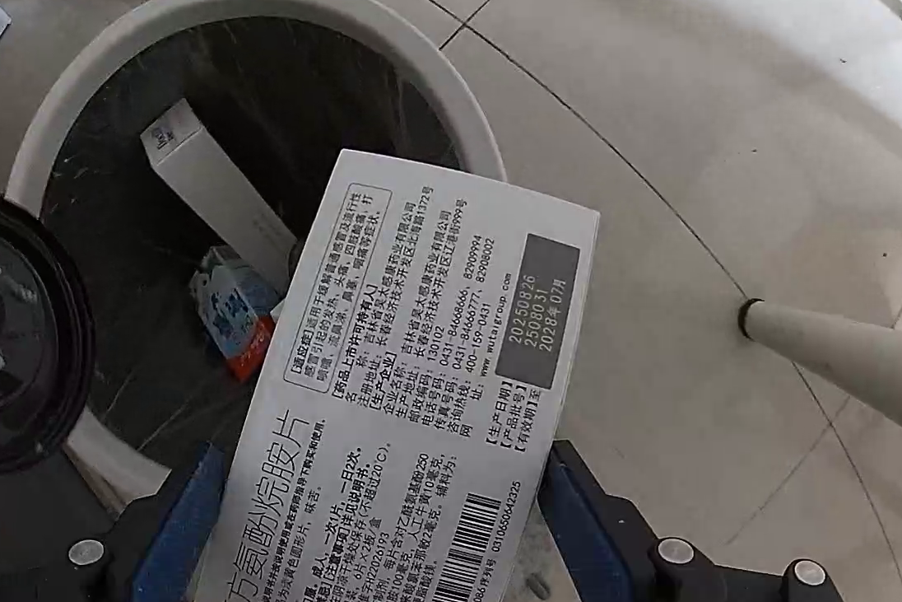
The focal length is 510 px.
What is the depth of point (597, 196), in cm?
39.3
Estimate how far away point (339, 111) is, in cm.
24.9
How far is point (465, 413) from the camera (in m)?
0.106
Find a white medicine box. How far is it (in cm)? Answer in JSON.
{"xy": [406, 414], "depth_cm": 10.7}
